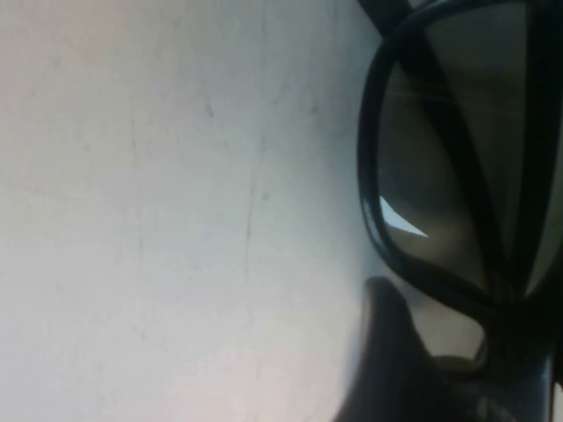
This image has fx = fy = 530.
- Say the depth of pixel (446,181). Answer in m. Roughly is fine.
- That's 0.12 m.
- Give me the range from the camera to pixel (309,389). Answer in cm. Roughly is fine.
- Maybe 14 cm.
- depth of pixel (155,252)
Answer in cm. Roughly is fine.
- It's 13 cm away.
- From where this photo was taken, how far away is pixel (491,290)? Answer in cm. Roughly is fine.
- Its depth is about 13 cm.
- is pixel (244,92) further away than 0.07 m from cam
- yes
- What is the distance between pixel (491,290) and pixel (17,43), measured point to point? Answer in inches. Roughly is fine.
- Around 5 in.
